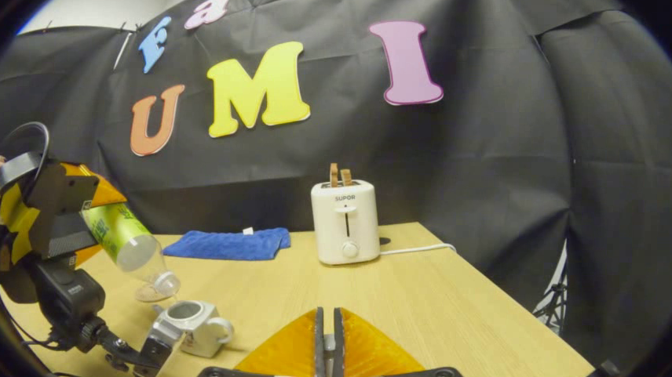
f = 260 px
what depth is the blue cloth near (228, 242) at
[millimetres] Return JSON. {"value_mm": 626}
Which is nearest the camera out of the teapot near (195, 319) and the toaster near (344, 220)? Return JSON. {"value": "teapot"}
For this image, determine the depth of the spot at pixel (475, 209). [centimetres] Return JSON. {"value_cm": 62.2}
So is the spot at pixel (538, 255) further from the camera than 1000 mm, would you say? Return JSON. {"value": false}
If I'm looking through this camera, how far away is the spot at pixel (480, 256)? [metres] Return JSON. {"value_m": 0.608}
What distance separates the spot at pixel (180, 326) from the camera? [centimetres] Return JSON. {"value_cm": 17.5}
